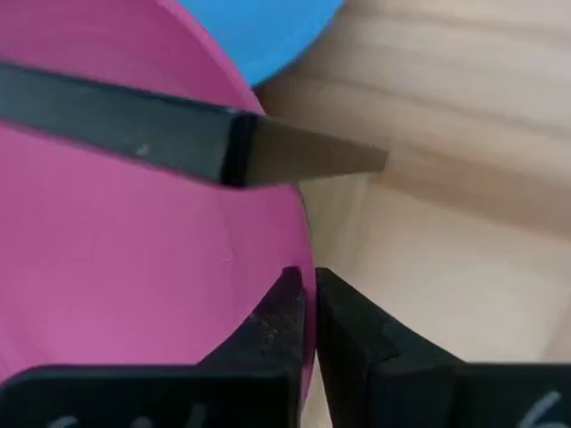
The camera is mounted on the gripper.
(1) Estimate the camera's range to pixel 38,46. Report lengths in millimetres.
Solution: 131 mm or so.
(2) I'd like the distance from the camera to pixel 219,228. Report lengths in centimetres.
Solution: 13.1 cm, roughly.
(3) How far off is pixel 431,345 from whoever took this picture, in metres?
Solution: Depth: 0.066 m.
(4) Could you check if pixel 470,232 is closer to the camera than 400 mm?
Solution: yes
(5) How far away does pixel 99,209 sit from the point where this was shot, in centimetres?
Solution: 14.6 cm from the camera.
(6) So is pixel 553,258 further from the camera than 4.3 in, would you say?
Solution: yes
